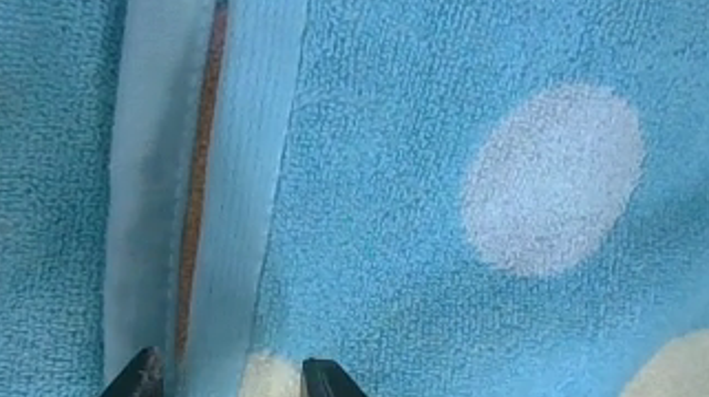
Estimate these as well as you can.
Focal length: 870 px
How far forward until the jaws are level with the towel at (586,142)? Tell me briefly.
57 mm more.
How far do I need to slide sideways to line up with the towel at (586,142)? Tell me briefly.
75 mm right to line up with the towel at (586,142).
